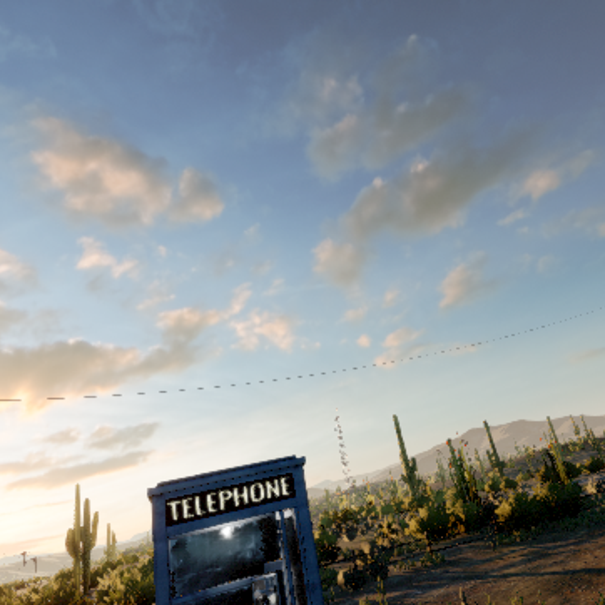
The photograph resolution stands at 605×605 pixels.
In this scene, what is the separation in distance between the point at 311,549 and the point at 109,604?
2212cm

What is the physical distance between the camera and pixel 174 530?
367 centimetres

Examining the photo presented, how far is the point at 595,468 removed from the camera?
214 ft

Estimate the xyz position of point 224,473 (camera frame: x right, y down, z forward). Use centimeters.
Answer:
(-47, 110, 381)

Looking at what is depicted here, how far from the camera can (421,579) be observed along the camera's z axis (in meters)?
16.5

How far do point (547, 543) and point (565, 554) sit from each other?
116 inches

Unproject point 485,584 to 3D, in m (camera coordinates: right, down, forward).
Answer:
(4.61, 6.78, 13.51)

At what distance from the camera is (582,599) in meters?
9.80

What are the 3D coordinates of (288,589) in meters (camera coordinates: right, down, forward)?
(-0.04, 1.91, 3.95)

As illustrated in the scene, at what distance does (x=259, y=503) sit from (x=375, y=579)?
1677 cm

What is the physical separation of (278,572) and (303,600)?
1.73 ft

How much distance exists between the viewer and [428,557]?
18819 mm

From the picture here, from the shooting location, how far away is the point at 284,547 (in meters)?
3.73

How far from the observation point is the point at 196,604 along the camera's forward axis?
4406 mm

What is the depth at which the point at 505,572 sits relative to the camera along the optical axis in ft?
46.6

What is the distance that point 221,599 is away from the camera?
14.6 feet

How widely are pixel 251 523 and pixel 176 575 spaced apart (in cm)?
63

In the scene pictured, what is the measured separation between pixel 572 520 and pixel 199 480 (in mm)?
19594
